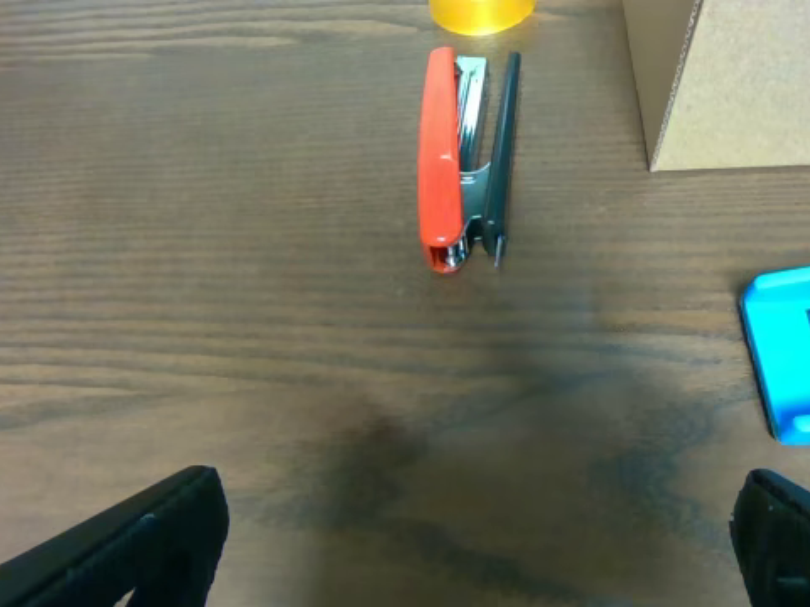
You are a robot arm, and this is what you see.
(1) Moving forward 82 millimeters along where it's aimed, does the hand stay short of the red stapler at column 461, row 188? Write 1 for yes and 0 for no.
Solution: 1
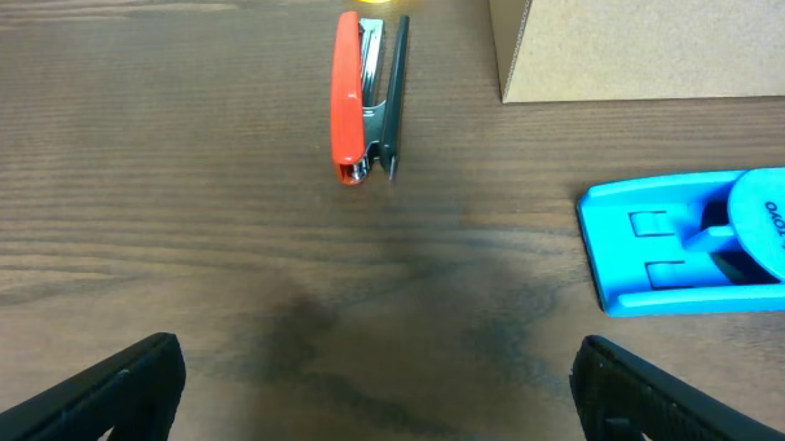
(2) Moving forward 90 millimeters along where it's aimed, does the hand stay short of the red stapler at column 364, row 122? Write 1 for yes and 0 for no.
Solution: 1
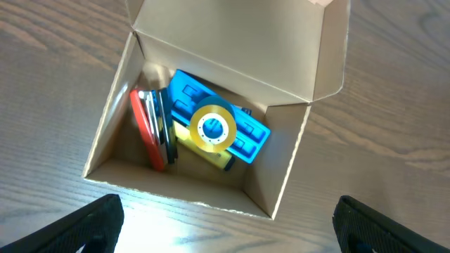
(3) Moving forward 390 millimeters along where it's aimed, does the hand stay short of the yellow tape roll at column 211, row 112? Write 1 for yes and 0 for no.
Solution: 0
